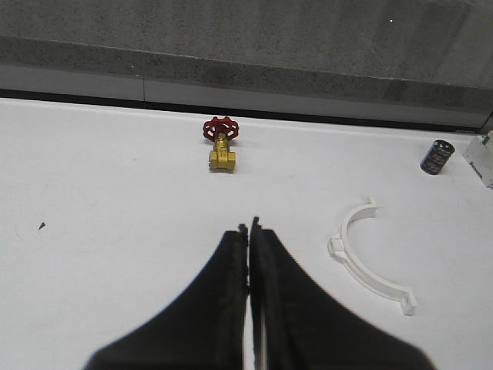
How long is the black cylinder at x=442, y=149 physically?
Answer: 5.4cm
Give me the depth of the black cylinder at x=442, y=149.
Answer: 55.5cm
